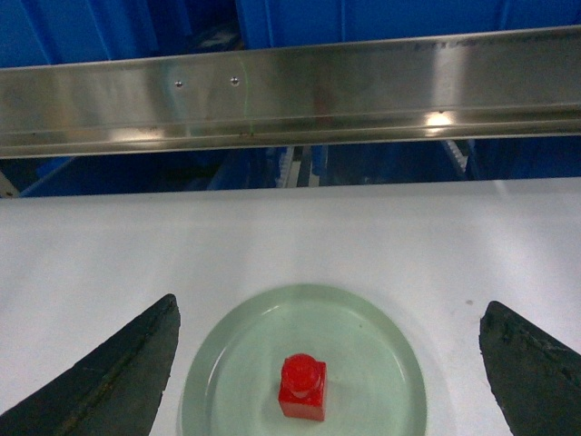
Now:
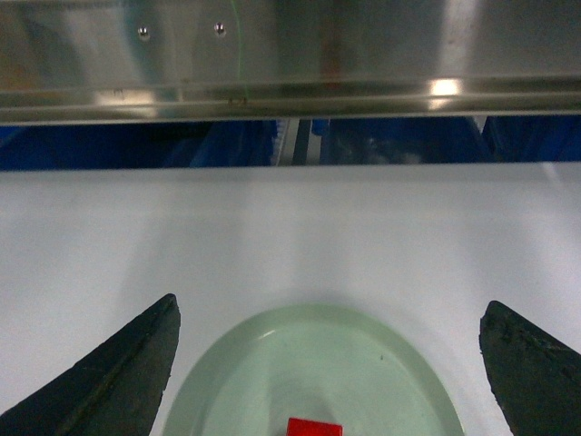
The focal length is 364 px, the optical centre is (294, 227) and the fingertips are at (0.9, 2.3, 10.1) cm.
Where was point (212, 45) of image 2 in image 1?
[227, 93]
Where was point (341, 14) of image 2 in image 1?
[330, 68]
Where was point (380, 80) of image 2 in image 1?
[366, 115]
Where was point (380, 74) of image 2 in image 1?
[366, 111]
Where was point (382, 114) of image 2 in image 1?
[367, 141]
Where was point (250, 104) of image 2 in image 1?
[256, 136]
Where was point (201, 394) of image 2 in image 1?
[214, 356]
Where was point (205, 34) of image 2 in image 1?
[221, 85]
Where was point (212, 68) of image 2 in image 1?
[227, 109]
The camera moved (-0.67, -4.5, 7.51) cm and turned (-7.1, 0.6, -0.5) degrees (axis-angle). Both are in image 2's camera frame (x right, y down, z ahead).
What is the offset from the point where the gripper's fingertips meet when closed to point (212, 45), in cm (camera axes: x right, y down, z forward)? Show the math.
In image 1: (227, 93)
Lens distortion: small, but there's too little parallax to triangulate reliably
Estimated depth ≈ 26.4 cm
Right of the camera = (x − centre x) × depth / focal length = (212 − 294) × 26.4 / 364 = -5.9 cm
Down from the camera = (y − centre y) × depth / focal length = (45 − 227) × 26.4 / 364 = -13.2 cm
Offset = (right, down, depth) − fingertips = (-5.9, -13.2, 26.4) − (0.9, 2.3, 10.1) = (-6.8, -15.5, 16.3) cm
If I closed now, would that point be between the fingertips? no
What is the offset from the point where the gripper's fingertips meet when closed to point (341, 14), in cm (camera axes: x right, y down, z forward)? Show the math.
In image 1: (330, 68)
Lens distortion: small, but there's too little parallax to triangulate reliably
Estimated depth ≈ 23.8 cm
Right of the camera ≈ 3.2 cm
Down from the camera ≈ -14.1 cm
Offset = (right, down, depth) − fingertips = (3.2, -14.1, 23.8) − (0.9, 2.3, 10.1) = (2.3, -16.4, 13.7) cm
If I closed now, would that point be between the fingertips? no
